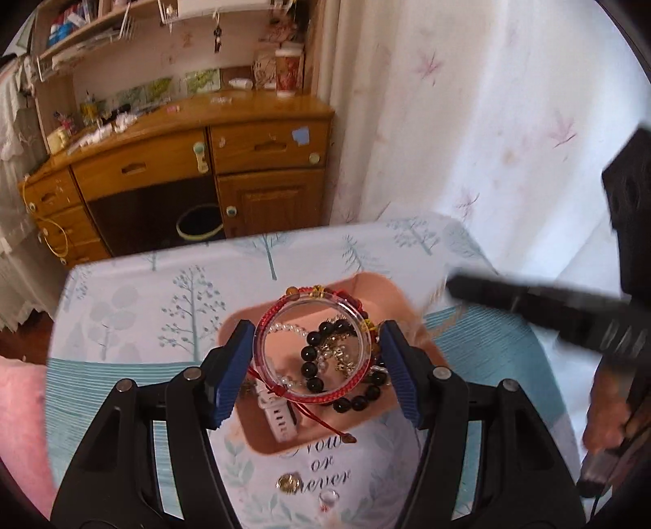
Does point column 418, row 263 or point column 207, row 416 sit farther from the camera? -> Point column 418, row 263.
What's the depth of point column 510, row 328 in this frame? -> 0.26 m.
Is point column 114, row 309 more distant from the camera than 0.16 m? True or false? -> True.
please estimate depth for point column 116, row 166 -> 0.50 m.
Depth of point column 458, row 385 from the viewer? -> 0.07 m.
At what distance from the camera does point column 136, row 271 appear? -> 0.27 m.
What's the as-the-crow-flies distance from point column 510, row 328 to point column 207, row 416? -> 0.36 m.
